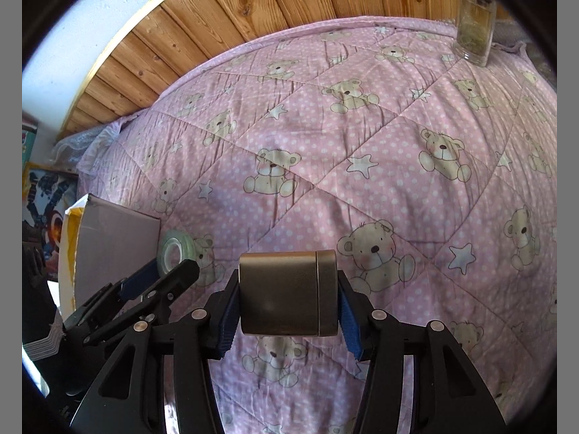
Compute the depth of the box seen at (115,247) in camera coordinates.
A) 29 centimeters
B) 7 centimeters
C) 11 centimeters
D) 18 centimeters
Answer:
D
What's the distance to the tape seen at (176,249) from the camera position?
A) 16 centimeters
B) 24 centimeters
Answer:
A
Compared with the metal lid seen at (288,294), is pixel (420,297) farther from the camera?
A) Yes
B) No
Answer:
A
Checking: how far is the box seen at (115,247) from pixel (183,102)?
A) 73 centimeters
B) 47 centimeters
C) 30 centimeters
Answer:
C
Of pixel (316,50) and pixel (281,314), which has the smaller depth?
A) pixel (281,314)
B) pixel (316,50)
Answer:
A
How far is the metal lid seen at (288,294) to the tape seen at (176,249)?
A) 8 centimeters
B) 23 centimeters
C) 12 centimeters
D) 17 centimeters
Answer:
C
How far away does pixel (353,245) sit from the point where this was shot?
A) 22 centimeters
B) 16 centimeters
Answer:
B
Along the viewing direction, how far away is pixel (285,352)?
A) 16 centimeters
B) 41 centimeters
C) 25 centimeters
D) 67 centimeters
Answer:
A
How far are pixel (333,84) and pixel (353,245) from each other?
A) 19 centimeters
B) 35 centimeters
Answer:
A
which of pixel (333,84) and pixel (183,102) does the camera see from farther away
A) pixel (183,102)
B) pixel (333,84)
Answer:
A
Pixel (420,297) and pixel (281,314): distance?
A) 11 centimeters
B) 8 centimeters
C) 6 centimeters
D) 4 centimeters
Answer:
A
